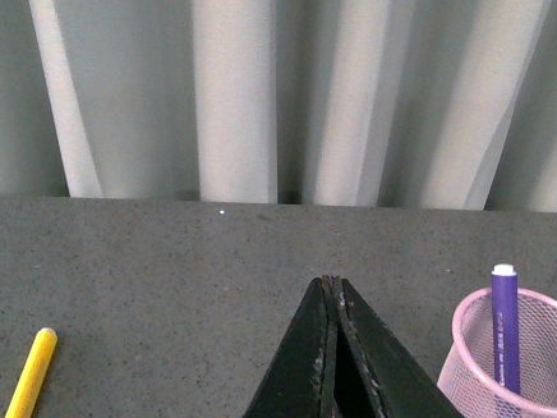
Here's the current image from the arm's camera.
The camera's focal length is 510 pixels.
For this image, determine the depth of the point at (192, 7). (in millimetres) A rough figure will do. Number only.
452
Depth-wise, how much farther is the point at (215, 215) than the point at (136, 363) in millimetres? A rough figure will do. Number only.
165
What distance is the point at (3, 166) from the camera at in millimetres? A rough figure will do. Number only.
554
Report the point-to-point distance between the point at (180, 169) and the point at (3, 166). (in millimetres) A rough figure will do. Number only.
193
